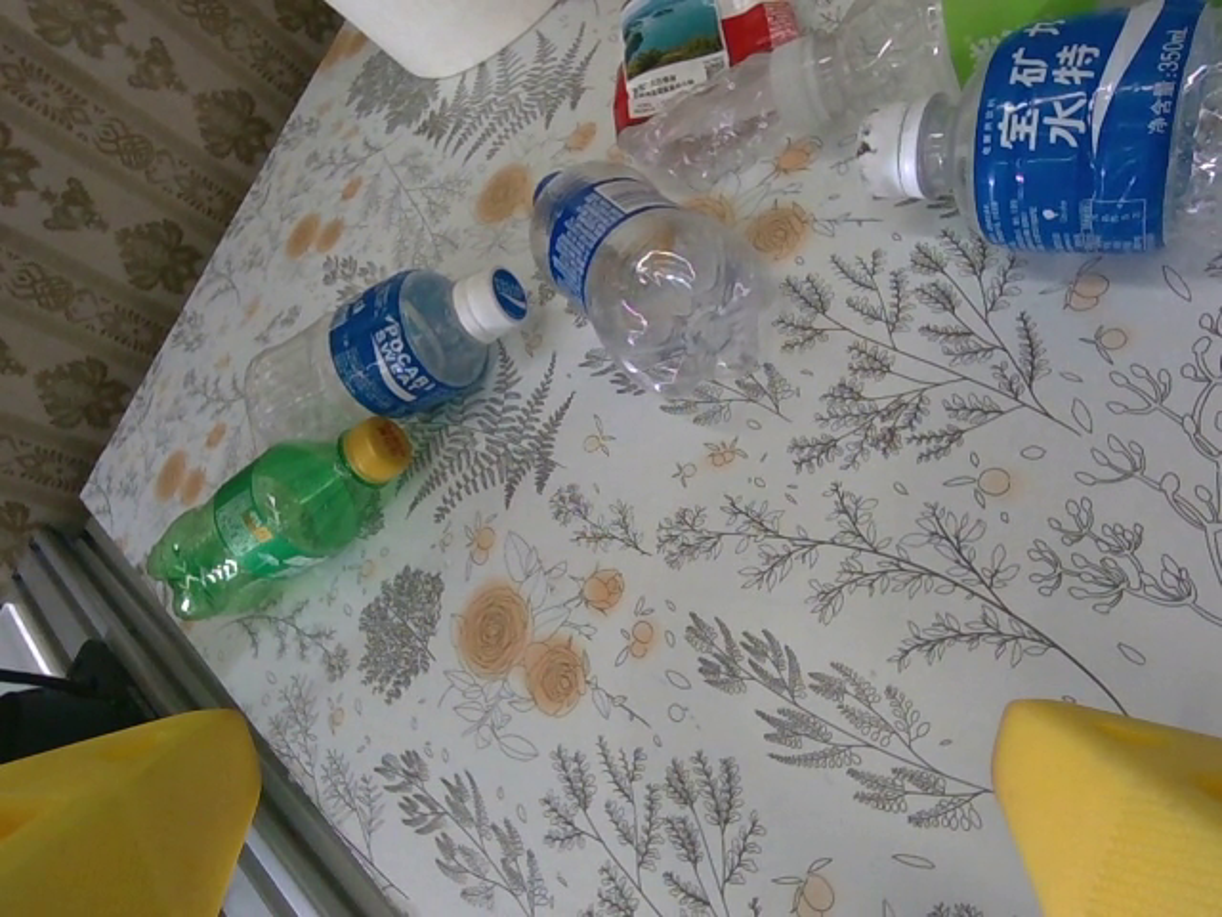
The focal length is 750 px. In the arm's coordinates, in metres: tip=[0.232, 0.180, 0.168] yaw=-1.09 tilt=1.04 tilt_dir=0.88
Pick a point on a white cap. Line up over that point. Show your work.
White cap: at (489, 297)
Going straight down, the gripper lands at: (925, 791)
Offset right in the picture ≈ -0.136 m
Offset up in the picture ≈ 0.205 m
Picture right, in the arm's axes = (cos(yaw), sin(yaw)) = (cos(-1.09), sin(-1.09)) = (0.462, -0.887)
Picture up, in the arm's axes = (-sin(yaw), cos(yaw)) = (0.887, 0.462)
Move = offset right · picture right + offset up · picture up = -0.136 · (0.462, -0.887) + 0.205 · (0.887, 0.462) = (0.119, 0.215) m
New position = tip + move = (0.232, 0.180) + (0.119, 0.215) = (0.351, 0.395) m
Distance to move = √(0.119² + 0.215²) = 0.246 m
Already lined up (within 0.02 m)? 0.246 ≥ 0.02, so no
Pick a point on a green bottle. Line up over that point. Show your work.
Green bottle: at (291, 511)
Going straight down, the gripper lands at: (925, 791)
Offset right in the picture ≈ -0.253 m
Offset up in the picture ≈ 0.131 m
Picture right, in the arm's axes = (cos(yaw), sin(yaw)) = (cos(-1.09), sin(-1.09)) = (0.462, -0.887)
Picture up, in the arm's axes = (-sin(yaw), cos(yaw)) = (0.887, 0.462)
Move = offset right · picture right + offset up · picture up = -0.253 · (0.462, -0.887) + 0.131 · (0.887, 0.462) = (-0.001, 0.285) m
New position = tip + move = (0.232, 0.180) + (-0.001, 0.285) = (0.231, 0.465) m
Distance to move = √((-0.001)² + 0.285²) = 0.285 m
Already lined up (within 0.02 m)? 0.285 ≥ 0.02, so no
